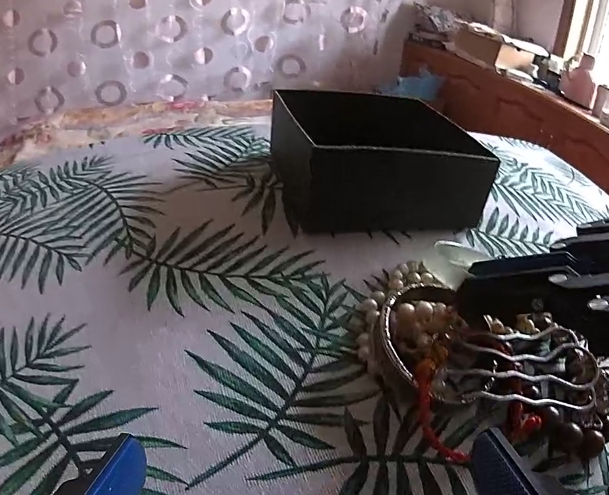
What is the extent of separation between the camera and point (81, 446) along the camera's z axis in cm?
12.2

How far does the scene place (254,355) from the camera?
6.58 inches

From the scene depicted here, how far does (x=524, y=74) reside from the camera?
1.532 m

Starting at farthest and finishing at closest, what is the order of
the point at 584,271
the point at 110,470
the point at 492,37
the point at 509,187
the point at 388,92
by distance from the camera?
the point at 388,92 > the point at 492,37 > the point at 509,187 > the point at 584,271 > the point at 110,470

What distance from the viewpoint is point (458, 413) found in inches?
5.94

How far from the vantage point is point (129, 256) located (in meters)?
0.215

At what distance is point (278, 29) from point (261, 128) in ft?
5.974

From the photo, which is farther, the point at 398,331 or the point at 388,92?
the point at 388,92

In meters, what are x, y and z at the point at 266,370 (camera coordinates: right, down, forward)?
(-0.016, 0.051, 0.162)

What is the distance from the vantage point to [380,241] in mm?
246

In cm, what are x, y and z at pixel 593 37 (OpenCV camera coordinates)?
(143.3, -116.8, 147.1)

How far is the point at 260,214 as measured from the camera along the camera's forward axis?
0.258m

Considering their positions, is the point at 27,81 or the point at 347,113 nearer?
the point at 347,113

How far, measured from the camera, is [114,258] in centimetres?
21.3

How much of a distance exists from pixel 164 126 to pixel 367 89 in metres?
1.389

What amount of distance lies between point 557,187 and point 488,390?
0.334 meters

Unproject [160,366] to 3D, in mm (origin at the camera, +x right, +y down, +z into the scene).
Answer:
(-61, 48, 157)

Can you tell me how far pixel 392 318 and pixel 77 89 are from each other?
6.996ft

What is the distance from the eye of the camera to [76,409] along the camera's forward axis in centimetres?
13.5

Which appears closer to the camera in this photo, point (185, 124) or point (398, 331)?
point (398, 331)

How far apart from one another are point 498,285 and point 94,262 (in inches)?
8.17

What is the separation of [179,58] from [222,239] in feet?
6.423

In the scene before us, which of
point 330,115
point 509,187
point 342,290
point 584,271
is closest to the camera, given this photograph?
point 584,271
